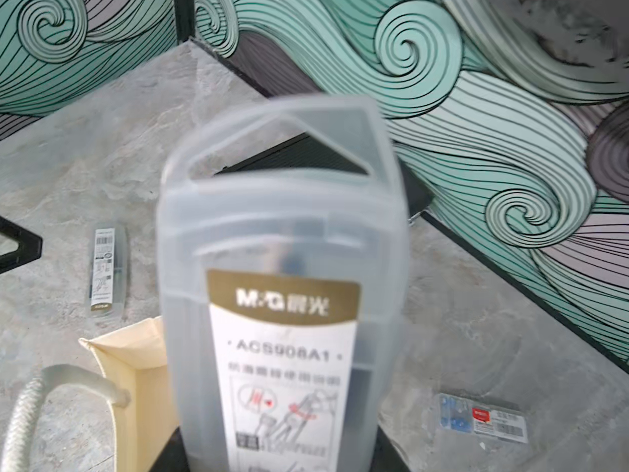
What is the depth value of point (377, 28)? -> about 21.3 inches
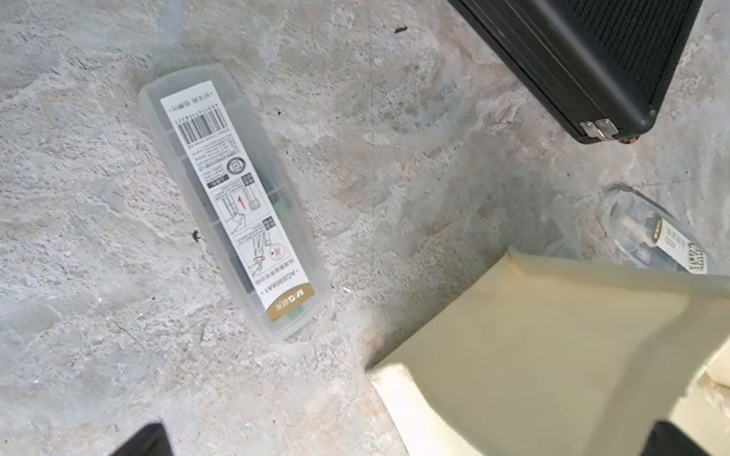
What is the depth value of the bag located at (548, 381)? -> about 8.4 inches
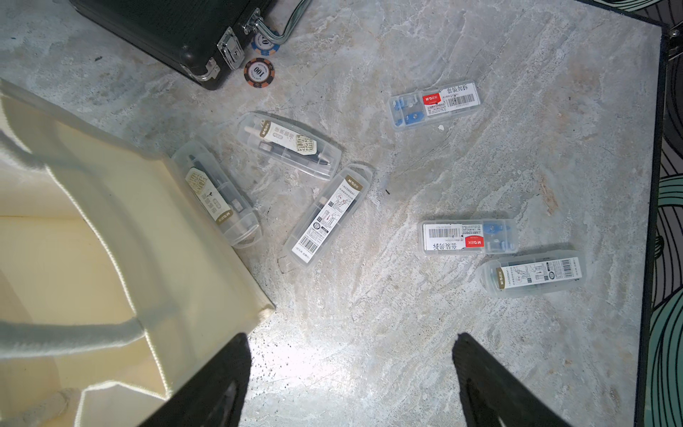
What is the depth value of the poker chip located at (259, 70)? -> about 13.0 inches
